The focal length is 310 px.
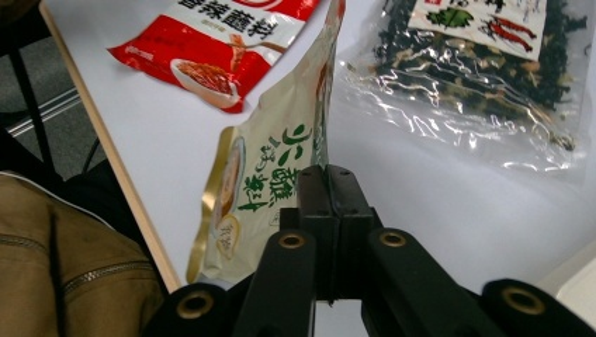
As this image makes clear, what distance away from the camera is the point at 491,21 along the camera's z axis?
0.24m

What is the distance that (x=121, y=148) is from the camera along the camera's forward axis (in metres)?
0.27

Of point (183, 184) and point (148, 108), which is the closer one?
point (183, 184)

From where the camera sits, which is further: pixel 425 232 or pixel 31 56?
pixel 31 56

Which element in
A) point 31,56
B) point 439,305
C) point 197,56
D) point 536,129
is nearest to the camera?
point 439,305

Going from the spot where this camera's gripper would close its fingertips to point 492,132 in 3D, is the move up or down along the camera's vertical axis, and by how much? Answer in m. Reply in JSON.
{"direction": "up", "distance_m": 0.033}

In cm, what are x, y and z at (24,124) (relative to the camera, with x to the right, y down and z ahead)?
(-103.3, -16.7, 114.7)

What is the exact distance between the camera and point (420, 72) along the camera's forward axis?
23.5cm

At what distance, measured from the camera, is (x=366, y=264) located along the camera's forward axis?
73mm

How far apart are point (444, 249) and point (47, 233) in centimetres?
29.9

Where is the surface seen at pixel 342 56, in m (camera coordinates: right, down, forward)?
(0.041, -0.102, 0.279)

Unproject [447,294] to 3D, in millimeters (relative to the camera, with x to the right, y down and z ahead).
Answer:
(26, 22, 53)

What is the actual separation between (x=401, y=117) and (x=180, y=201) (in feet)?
0.61

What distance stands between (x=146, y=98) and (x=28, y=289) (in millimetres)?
172

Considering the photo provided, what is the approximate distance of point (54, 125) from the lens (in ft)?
3.72

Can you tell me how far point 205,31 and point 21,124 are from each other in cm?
128.3

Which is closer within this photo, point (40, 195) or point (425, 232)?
point (425, 232)

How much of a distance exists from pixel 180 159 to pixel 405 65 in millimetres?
197

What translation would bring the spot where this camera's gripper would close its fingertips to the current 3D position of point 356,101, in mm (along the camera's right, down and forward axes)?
(41, -63, 146)

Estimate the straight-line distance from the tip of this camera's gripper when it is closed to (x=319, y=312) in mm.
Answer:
122

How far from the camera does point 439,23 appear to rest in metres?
0.24

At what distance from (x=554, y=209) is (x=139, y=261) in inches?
12.62

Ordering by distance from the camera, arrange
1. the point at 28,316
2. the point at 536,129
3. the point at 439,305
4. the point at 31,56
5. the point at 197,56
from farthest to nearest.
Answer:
the point at 31,56, the point at 197,56, the point at 536,129, the point at 28,316, the point at 439,305

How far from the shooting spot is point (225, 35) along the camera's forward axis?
0.954 feet

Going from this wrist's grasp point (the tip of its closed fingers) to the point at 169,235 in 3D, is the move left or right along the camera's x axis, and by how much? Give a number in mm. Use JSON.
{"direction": "left", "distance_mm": 106}

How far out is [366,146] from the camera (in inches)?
9.50

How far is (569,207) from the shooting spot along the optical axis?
0.21 meters
